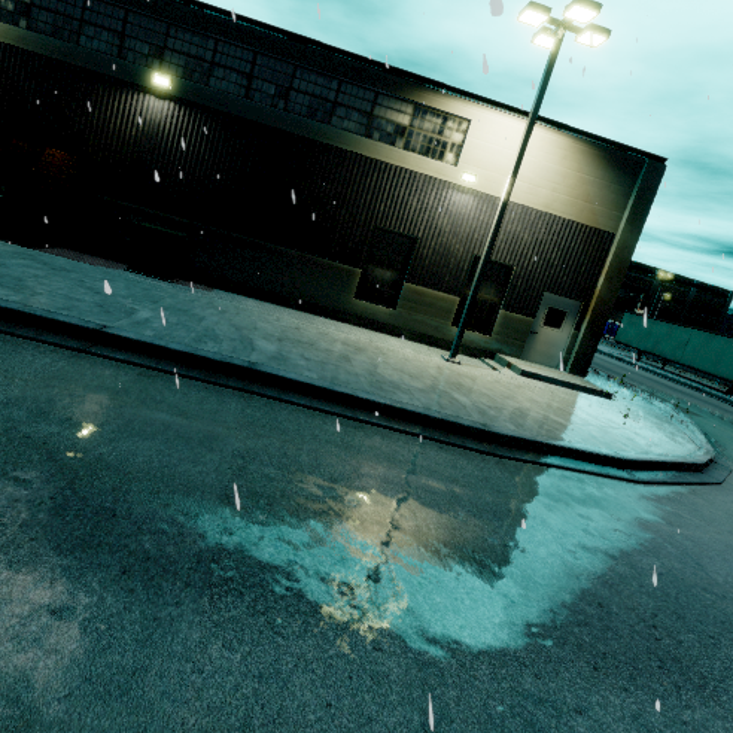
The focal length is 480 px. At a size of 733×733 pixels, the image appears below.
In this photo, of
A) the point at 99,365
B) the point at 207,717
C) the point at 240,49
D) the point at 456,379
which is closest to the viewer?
the point at 207,717

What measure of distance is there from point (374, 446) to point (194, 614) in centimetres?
385

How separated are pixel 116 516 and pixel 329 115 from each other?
548 inches

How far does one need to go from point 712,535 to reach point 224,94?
50.7ft

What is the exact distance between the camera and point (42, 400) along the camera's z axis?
5008 millimetres

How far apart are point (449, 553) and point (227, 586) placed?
225 centimetres

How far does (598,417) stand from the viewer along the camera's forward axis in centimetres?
1246

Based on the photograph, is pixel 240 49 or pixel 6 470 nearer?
pixel 6 470

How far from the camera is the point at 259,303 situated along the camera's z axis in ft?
49.0

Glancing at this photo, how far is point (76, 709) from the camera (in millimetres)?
2382

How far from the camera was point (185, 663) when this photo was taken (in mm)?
2800

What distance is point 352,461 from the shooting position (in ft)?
19.9

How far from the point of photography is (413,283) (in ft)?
52.1

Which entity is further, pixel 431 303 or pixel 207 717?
pixel 431 303

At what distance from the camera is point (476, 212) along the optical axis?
15561mm

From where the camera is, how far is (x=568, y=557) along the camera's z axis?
5.54 metres

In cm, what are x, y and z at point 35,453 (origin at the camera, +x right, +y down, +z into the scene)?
(-293, 76, 411)

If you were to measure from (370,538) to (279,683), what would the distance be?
5.89 ft

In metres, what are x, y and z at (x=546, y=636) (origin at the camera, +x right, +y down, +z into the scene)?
(1.42, 2.13, 4.14)

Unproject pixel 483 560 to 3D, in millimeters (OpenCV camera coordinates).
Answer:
(1114, 1848, 4900)

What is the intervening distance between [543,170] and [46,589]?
16.7 meters

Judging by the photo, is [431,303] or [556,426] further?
[431,303]

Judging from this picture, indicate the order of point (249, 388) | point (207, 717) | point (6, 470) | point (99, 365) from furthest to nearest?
point (249, 388), point (99, 365), point (6, 470), point (207, 717)
